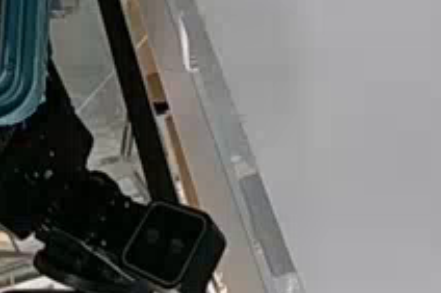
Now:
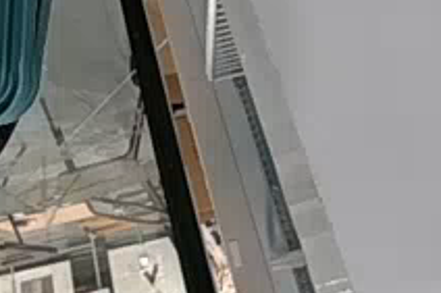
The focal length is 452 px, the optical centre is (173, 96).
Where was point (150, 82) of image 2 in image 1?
[131, 81]
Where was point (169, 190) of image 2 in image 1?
[155, 186]
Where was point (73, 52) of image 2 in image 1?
[55, 56]
